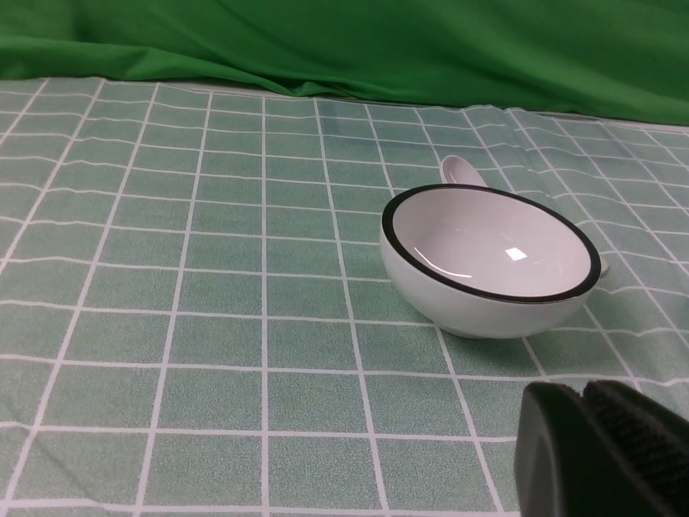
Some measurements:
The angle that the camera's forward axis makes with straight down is 56 degrees.
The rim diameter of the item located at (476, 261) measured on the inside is 10.6 centimetres.
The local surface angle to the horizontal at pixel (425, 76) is 63 degrees.
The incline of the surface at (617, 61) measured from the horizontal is 86 degrees.
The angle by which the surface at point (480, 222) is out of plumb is 44 degrees.
